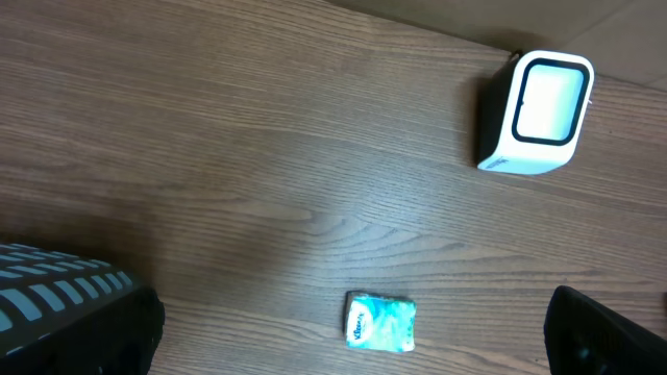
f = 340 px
For a two-finger grasp, how wide is the teal packet near (380, 316)? Round it.
Answer:
about 7 centimetres
depth from camera for the teal packet near (380, 316)
Round it.
Answer:
about 36 centimetres
